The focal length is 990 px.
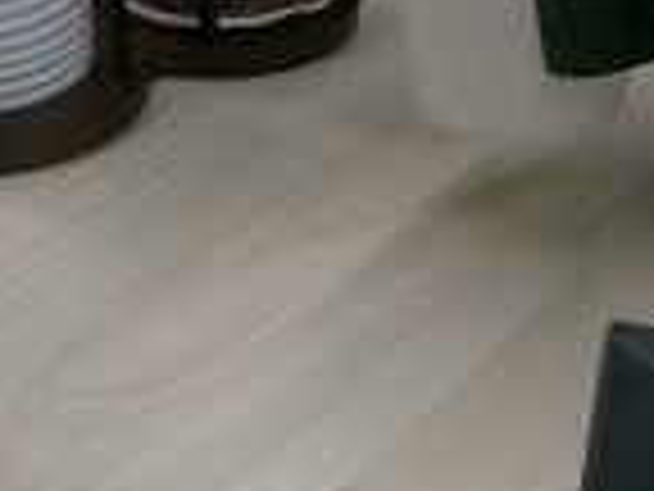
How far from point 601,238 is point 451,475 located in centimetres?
10.3

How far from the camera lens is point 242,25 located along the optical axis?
1.187ft

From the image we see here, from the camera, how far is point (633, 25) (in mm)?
240

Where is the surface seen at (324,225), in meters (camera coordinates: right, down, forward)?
(-0.002, -0.006, 0.294)

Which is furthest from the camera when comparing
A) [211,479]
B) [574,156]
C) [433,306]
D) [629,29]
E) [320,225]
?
[574,156]

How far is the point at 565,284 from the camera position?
0.910 feet

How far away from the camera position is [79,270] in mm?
270

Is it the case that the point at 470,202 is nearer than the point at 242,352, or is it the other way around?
the point at 242,352

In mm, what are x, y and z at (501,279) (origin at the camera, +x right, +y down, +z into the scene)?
(45, 10, 277)

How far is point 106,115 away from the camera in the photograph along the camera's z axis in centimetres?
32.2

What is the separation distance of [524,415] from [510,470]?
18 mm

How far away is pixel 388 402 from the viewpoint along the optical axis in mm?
236

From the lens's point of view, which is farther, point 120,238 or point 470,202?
point 470,202

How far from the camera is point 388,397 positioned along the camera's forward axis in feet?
0.779

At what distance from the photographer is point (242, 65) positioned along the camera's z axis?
36.3 cm

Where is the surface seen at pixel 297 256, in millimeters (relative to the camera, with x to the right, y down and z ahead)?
(-9, 3, 281)

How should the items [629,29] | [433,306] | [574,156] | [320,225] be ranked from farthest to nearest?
[574,156] > [320,225] > [433,306] > [629,29]

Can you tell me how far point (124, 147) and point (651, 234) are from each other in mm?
160

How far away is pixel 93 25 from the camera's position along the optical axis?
365mm

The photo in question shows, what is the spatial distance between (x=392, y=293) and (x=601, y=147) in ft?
0.338

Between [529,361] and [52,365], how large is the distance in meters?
0.116

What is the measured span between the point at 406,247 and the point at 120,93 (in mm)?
115
